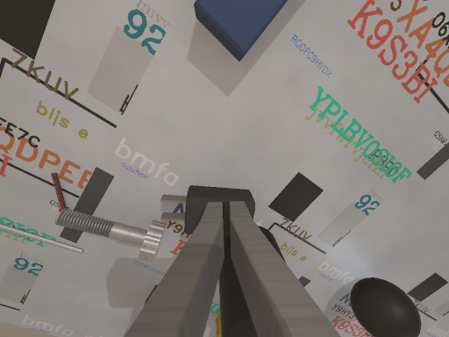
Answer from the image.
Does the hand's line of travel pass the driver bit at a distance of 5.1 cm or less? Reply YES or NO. NO
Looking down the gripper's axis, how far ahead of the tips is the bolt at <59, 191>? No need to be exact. ~2 cm
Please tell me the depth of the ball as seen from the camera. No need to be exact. ~13 cm
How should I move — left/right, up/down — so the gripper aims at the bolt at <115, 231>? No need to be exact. 7 cm to the left, then 1 cm down
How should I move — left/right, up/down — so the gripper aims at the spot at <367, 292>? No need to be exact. 11 cm to the right, then 8 cm down
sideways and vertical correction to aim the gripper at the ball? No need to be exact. 11 cm to the right, then 8 cm down
